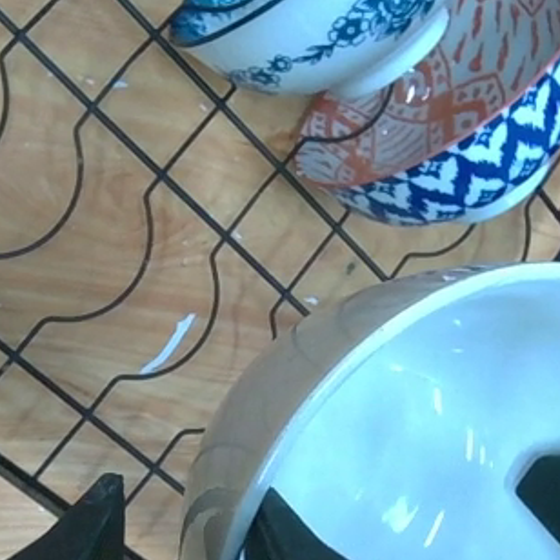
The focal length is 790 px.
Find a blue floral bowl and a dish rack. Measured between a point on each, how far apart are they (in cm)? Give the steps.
Blue floral bowl: at (306, 24), depth: about 23.4 cm
Dish rack: at (6, 199), depth: about 29.8 cm
Offset in the image plane: about 11.0 cm
Depth offset = 29.8 - 23.4 = 6.4 cm
Total distance = sqrt(offset in the image plane^2 + depth offset^2) = sqrt(11.0^2 + 6.4^2) = 12.7 cm
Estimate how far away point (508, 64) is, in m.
0.289
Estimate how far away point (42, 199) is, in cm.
30.2
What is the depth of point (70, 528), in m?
0.115
